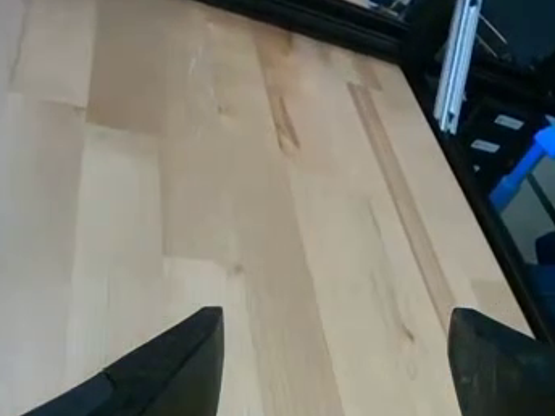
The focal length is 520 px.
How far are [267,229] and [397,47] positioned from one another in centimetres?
34.5

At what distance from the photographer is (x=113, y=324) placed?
0.840ft

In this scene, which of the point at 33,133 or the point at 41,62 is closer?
the point at 33,133

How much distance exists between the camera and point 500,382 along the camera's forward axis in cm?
8.1

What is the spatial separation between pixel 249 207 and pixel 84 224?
4.18 inches

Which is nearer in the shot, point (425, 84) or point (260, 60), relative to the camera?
point (260, 60)

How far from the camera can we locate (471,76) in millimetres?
628

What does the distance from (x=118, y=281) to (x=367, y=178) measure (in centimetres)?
22.7

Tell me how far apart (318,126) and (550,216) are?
6.470 feet

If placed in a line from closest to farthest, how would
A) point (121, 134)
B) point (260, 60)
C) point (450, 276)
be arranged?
point (121, 134), point (450, 276), point (260, 60)

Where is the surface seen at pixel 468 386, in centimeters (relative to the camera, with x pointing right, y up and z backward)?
(3.5, -3.3, -9.4)

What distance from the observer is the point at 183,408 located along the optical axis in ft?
0.251

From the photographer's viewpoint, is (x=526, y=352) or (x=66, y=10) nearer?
(x=526, y=352)

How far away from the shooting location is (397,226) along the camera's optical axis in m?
0.401

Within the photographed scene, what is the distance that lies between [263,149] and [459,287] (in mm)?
179

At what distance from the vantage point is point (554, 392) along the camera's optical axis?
0.067 meters

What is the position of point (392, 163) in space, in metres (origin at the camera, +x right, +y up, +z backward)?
(0.101, 0.038, -0.457)

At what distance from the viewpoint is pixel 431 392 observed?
305 millimetres

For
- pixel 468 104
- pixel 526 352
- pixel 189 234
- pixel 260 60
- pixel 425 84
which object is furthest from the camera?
pixel 468 104

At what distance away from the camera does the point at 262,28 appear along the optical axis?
52.1cm

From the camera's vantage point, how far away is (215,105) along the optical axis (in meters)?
0.408

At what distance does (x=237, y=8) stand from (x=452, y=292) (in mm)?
335

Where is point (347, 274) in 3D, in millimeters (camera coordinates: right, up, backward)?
(47, -45, -343)
